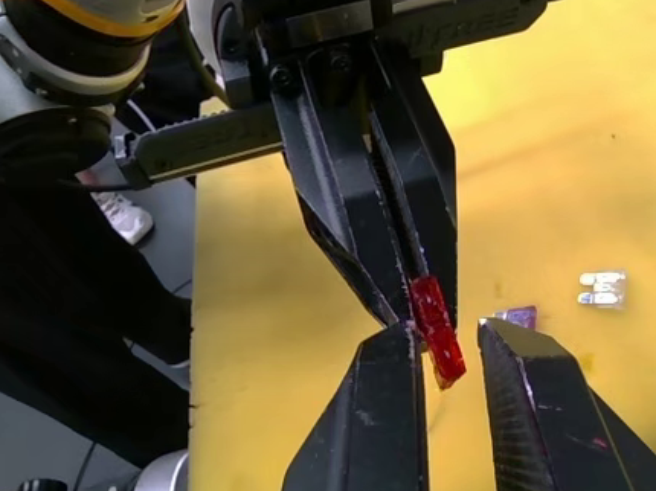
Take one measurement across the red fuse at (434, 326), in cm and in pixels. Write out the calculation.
Actual size ≈ 1.9 cm
Opposite edges: (418, 278), (454, 382)
Apparent size = sqrt((454 - 418)^2 + (382 - 278)^2) = 110 px
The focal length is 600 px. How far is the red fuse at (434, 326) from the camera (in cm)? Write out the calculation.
Depth = focal length * actual size / apparent size = 600 * 1.9 / 110 = 10.4 cm
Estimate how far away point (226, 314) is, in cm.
31.8
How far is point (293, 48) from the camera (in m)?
0.135
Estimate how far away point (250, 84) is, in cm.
14.6
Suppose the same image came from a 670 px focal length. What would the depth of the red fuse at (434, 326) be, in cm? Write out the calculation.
Depth = focal length * actual size / apparent size = 670 * 1.9 / 110 = 11.6 cm
